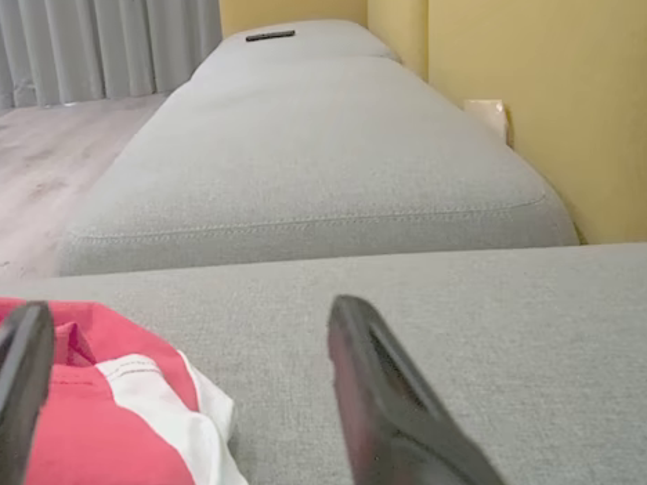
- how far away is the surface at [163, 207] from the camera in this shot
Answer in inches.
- That's 29.1 inches.
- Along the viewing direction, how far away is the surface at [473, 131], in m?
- Maybe 0.941 meters.
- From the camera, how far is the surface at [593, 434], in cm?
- It's about 30.7 centimeters away.
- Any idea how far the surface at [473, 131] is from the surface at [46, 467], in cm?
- I'd say 82.8 centimeters.
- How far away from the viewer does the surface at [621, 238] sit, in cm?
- 73.2 centimeters from the camera.
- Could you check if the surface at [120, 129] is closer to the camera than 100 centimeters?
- No
